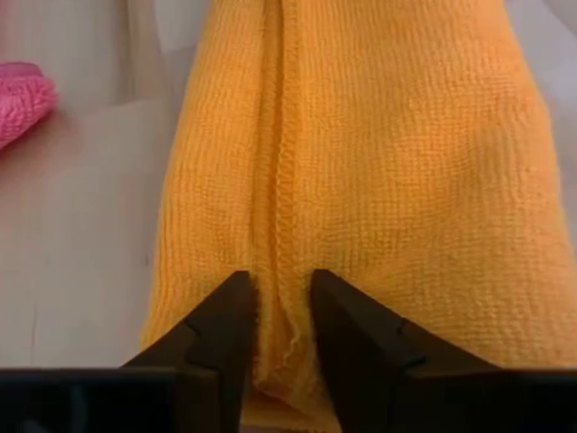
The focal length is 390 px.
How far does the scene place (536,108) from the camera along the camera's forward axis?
0.113 m

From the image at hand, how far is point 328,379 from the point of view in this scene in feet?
0.303

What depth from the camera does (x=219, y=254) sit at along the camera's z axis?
0.107m

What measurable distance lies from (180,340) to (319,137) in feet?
0.265

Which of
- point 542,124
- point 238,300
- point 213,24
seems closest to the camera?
point 238,300

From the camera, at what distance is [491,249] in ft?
0.315

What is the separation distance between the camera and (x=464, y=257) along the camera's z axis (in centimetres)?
9.7

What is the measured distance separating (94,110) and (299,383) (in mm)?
116

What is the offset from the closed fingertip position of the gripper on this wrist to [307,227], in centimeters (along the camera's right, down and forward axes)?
(0.5, -1.6, 0.1)

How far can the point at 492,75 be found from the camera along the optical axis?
118 millimetres

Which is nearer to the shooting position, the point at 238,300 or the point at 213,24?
the point at 238,300

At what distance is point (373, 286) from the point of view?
0.102 meters

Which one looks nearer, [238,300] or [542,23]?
[238,300]

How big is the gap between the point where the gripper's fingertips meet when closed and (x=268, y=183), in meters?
0.031

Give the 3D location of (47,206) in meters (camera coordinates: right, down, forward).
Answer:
(-0.077, -0.003, 0.118)

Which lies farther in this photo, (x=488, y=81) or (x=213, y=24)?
(x=213, y=24)

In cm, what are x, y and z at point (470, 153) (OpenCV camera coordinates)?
(4.9, -1.7, 11.1)

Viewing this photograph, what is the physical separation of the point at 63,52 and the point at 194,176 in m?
0.093

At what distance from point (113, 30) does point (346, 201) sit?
123mm

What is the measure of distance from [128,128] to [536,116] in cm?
12.4

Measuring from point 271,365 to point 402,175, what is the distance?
62 millimetres

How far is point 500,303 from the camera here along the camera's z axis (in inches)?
3.57

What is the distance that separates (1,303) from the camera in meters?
0.104

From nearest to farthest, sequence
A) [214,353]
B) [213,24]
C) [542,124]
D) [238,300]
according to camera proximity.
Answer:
[214,353]
[238,300]
[542,124]
[213,24]

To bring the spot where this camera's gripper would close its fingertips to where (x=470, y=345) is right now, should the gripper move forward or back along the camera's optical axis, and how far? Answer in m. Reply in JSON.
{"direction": "back", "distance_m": 0.021}

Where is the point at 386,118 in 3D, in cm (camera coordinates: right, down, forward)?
(2.9, -3.0, 12.2)

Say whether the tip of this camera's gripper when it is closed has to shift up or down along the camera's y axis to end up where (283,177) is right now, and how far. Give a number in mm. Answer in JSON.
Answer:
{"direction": "up", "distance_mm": 31}
